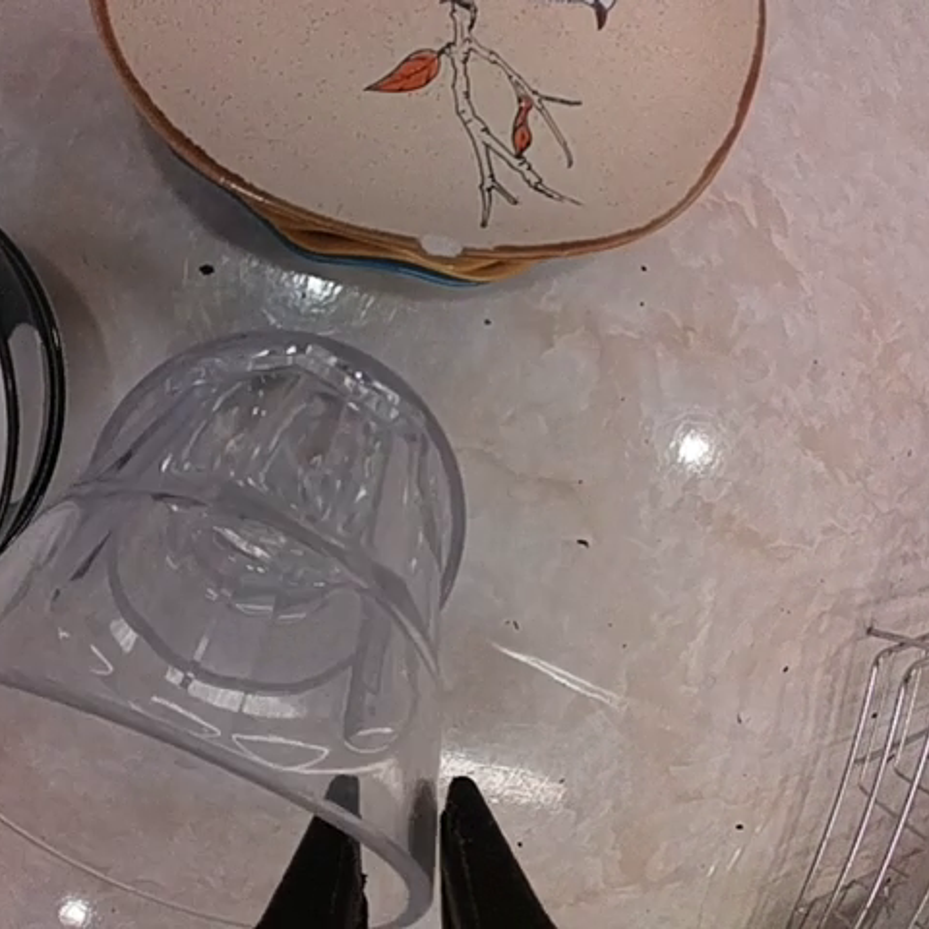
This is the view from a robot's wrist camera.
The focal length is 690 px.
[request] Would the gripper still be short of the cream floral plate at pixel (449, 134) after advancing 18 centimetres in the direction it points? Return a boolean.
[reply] false
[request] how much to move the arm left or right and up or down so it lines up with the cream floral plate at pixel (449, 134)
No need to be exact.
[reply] right by 1 centimetre / up by 9 centimetres
